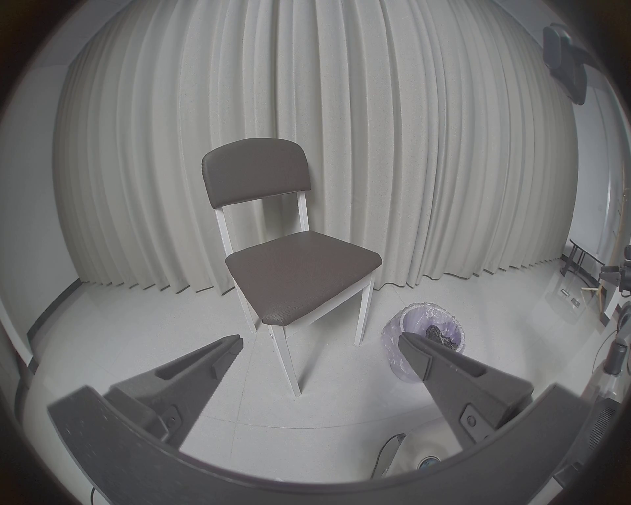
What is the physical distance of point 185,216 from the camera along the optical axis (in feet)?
2.65

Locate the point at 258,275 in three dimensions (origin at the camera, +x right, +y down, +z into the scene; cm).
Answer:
(-14.0, 5.6, 40.8)

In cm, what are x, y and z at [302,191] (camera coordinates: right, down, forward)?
(-5.2, -25.9, 69.0)

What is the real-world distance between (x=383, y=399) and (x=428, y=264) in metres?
0.86

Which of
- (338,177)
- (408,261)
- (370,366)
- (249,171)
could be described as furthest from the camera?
(408,261)

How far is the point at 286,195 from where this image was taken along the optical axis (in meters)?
0.79

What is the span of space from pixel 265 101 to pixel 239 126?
0.560ft

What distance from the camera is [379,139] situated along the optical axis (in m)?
0.67

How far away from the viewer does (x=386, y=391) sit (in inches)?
18.53

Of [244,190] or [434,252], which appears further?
[434,252]

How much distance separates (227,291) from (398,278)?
1084 millimetres

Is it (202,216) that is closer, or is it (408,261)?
(202,216)

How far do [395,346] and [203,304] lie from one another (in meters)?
1.04

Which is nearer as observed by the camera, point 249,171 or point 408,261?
point 249,171

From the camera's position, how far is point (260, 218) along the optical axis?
2.626ft

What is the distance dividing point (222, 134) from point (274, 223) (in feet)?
1.64

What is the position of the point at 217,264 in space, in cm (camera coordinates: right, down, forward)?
(-57.8, 6.5, 92.2)

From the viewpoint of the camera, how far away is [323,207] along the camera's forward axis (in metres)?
0.84

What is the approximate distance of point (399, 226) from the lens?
2.807 ft

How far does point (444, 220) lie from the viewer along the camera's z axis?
84.6 cm

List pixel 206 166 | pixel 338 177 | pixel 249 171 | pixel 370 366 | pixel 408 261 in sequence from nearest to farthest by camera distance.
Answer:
pixel 206 166
pixel 249 171
pixel 370 366
pixel 338 177
pixel 408 261

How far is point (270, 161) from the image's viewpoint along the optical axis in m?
0.54

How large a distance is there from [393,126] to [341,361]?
3.345 feet
